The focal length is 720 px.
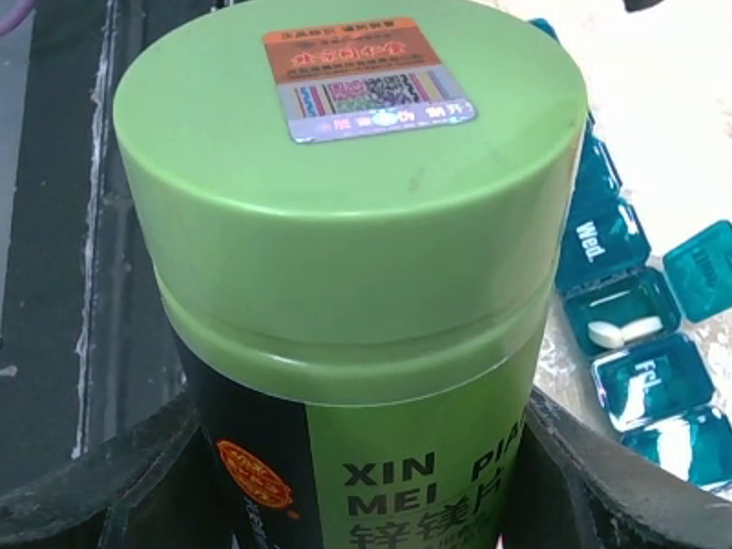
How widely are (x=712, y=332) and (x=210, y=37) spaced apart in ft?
0.844

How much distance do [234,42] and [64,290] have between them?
0.996ft

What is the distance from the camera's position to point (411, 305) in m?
0.067

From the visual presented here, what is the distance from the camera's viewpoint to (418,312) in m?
0.068

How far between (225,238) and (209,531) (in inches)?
2.56

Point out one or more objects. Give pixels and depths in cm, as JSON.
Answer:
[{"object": "teal containers", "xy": [636, 321], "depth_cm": 28.0}, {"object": "green bottle", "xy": [362, 305], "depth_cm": 6.6}]

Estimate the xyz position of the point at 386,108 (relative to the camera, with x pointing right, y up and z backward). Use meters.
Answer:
(0.002, 0.016, -0.071)

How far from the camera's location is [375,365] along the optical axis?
0.072 m

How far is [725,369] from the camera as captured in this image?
279 mm

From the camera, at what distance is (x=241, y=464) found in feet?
0.299

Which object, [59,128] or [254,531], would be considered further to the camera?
[59,128]

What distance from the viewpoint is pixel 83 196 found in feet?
1.194

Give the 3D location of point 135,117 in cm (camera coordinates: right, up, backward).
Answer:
(-2.3, 1.5, -7.1)

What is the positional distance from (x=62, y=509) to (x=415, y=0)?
0.072 metres

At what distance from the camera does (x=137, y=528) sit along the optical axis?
7.9 centimetres

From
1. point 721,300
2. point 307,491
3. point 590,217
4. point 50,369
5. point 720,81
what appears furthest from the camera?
point 50,369

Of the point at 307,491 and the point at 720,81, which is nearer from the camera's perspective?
the point at 307,491

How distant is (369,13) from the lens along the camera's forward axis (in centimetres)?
8.8
